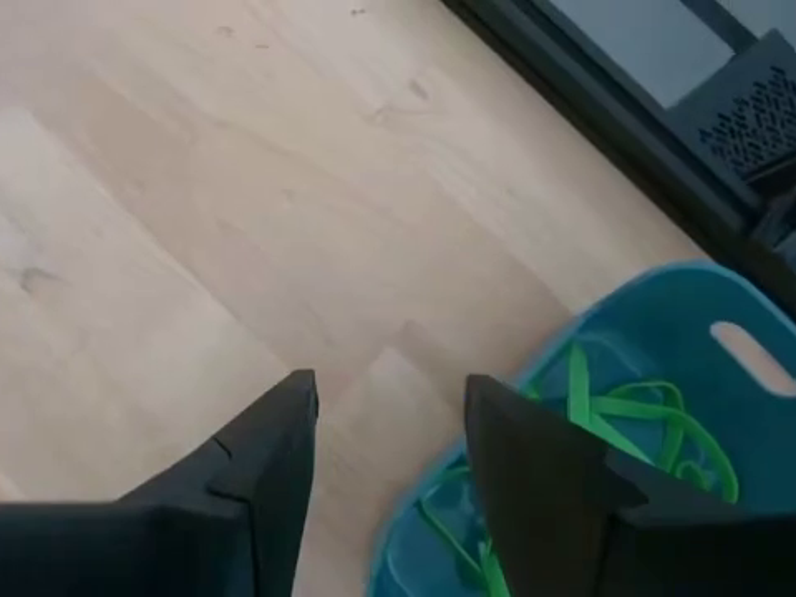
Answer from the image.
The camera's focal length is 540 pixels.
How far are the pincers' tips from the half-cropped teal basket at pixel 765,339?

13.4 centimeters.

